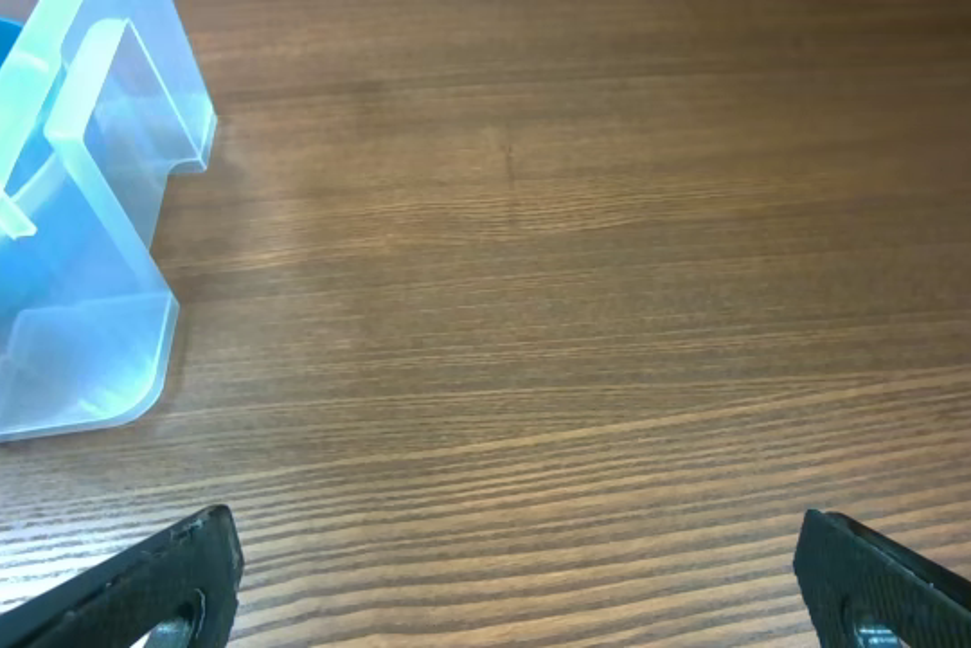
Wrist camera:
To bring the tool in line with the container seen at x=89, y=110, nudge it left.
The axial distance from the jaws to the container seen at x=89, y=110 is 7 inches.
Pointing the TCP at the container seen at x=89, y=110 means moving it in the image up.
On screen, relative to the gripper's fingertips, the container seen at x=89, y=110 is higher.
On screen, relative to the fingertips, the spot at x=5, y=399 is higher.
